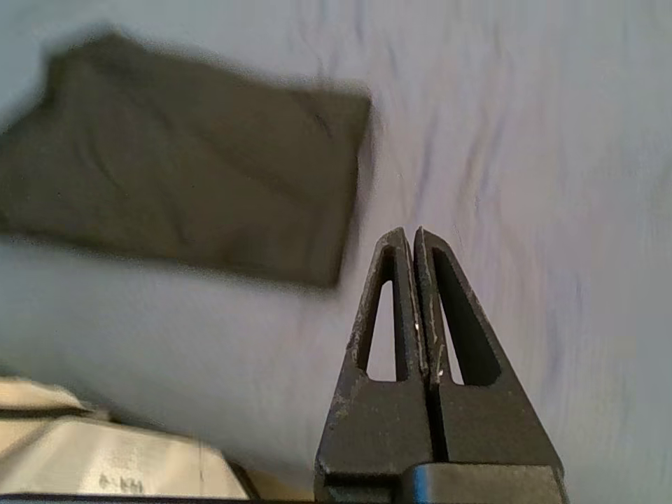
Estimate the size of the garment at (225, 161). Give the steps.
Actual size ≈ 33.7 cm
Edge pixels: (11, 126), (355, 183)
Size in pixels = √((355 - 11)² + (183 - 126)²) = 349 px
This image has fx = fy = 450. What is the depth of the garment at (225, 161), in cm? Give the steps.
Distance = focal length × actual size / size in pixels = 450 × 33.7 / 349 = 43.5 cm
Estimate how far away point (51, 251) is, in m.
0.393
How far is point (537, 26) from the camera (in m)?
0.568
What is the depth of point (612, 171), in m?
0.447
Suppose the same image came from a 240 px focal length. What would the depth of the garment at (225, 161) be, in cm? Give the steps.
Distance = focal length × actual size / size in pixels = 240 × 33.7 / 349 = 23.2 cm
